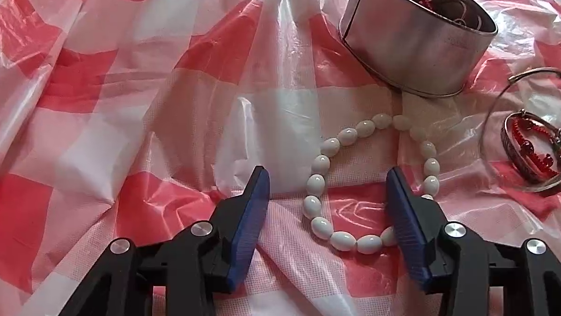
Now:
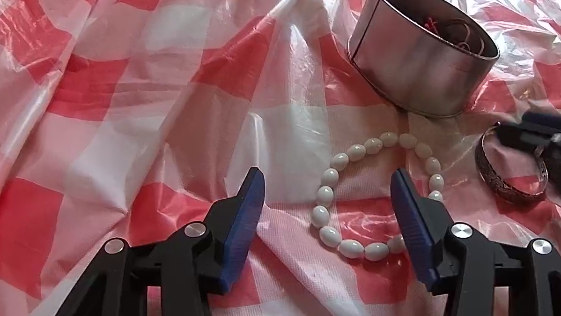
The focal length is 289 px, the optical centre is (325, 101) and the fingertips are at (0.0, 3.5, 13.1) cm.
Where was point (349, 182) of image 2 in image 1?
[341, 168]
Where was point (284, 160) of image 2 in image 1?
[273, 147]
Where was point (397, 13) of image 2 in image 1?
out of view
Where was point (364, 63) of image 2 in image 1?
[355, 43]
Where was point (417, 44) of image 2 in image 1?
[412, 22]
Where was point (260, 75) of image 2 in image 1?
[247, 58]
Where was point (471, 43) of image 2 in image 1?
[468, 20]
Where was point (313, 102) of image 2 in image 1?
[302, 85]
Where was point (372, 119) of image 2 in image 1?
[365, 100]
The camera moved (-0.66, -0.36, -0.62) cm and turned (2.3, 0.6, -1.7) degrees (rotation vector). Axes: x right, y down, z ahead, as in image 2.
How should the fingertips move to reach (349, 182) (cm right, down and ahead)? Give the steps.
Same point in image 1: (341, 168)
Lens distortion: small
Corrected for the turn = (341, 168) rotated by (-2.3, -0.6, 1.7) degrees = (336, 181)
Disparity in x = 336 - 349 = -13 px
Pixels from centre = 336 - 325 = 11 px
Depth = (focal length * move right - pixels from centre * move ahead) / disparity = (289 * (-0.66) - 11 * (-0.62)) / (-13) = (-190.74 - (-6.82)) / (-13) = -183.92 / (-13) = 14.1 cm
Right of the camera = (x - centre x) * depth / focal length = (349 - 325) * 14.1 / 289 = 1.2 cm
Down from the camera = (y - centre y) * depth / focal length = (182 - 101) * 14.1 / 289 = 4.0 cm
From the fingertips = (right, down, depth) - fingertips = (1.2, 4.0, 14.1) - (0.0, 3.5, 13.1) = (1.2, 0.5, 1.0) cm
Would closing now pinch that exact spot? maybe
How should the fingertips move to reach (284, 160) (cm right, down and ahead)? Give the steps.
Same point in image 1: (273, 147)
Lens distortion: small
Corrected for the turn = (273, 147) rotated by (-2.3, -0.6, 1.7) degrees = (268, 157)
Disparity in x = 268 - 284 = -16 px
Pixels from centre = 268 - 325 = -57 px
Depth = (focal length * move right - pixels from centre * move ahead) / disparity = (289 * (-0.66) - (-57) * (-0.62)) / (-16) = (-190.74 - 35.34) / (-16) = -226.08 / (-16) = 14.1 cm
Right of the camera = (x - centre x) * depth / focal length = (284 - 325) * 14.1 / 289 = -2.0 cm
Down from the camera = (y - centre y) * depth / focal length = (160 - 101) * 14.1 / 289 = 2.9 cm
From the fingertips = (right, down, depth) - fingertips = (-2.0, 2.9, 14.1) - (0.0, 3.5, 13.1) = (-2.0, -0.6, 1.0) cm
Would closing now pinch that exact spot? maybe
